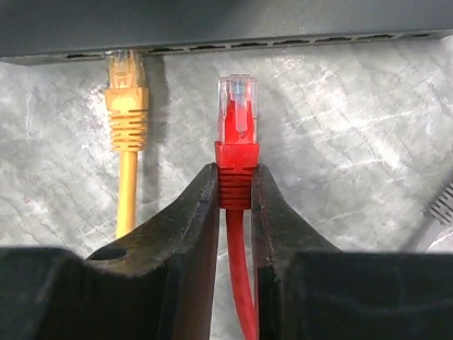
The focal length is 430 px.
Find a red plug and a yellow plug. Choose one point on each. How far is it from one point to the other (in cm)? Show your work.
Red plug: at (236, 145), depth ≈ 13.7 cm
Yellow plug: at (127, 92), depth ≈ 14.5 cm
Difference in the image plane ≈ 4.1 cm
Depth difference = 14.5 - 13.7 = 0.8 cm
Distance = √(difference in the image plane² + depth difference²) = √(4.1² + 0.8²) = 4.2 cm
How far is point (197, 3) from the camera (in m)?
0.14
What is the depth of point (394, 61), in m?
0.16
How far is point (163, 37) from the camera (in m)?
0.14
